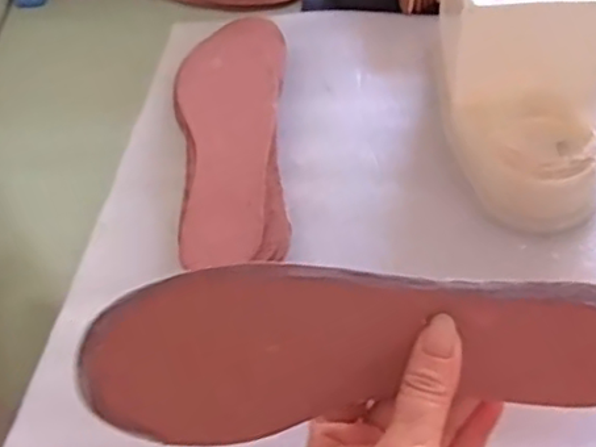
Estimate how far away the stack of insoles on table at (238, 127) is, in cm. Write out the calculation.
Edges: (228, 22), (233, 265)
Actual size ≈ 17.0 cm
Size in pixels = √((233 - 228)² + (265 - 22)²) = 243 px
Focal length ≈ 730 px
Distance = focal length · actual size / size in pixels = 730 · 17.0 / 243 = 51.1 cm
